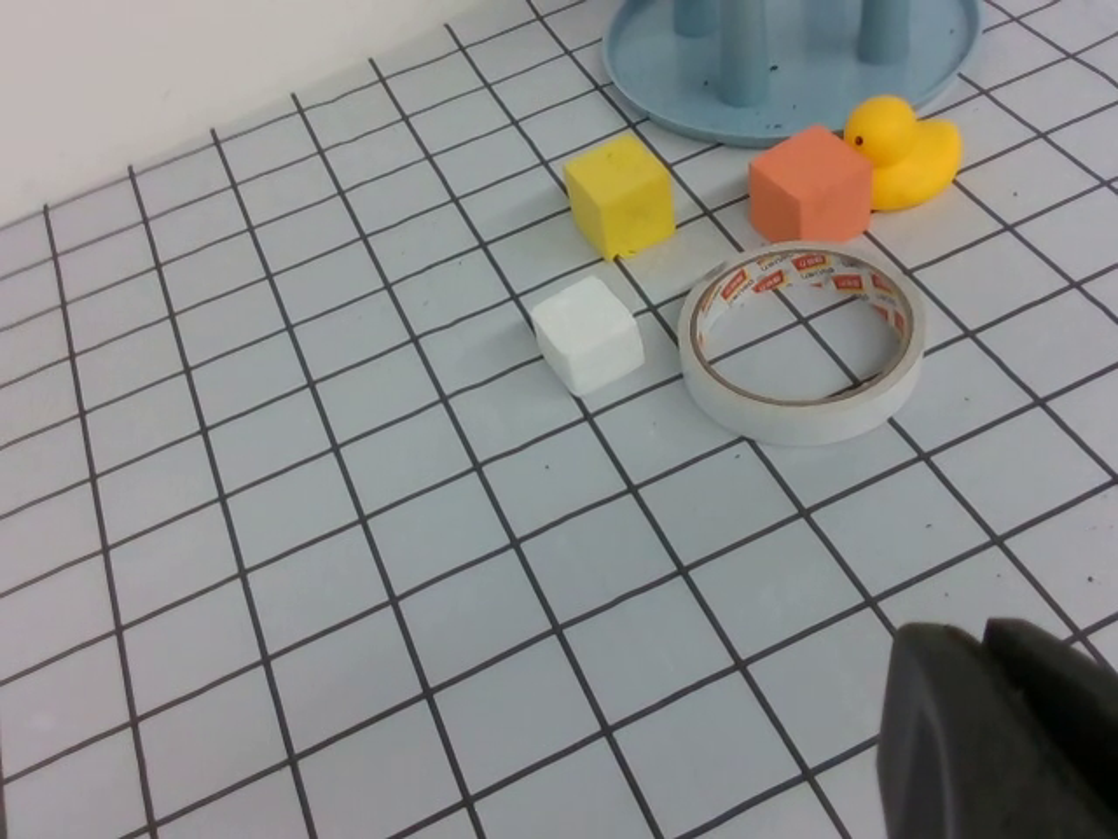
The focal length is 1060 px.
Determine the physical width of the white cube. I need it in millimeters. A rough figure will do.
Answer: 38
Range to the white cube? I need it in millimeters. A rough figure will do.
Answer: 413
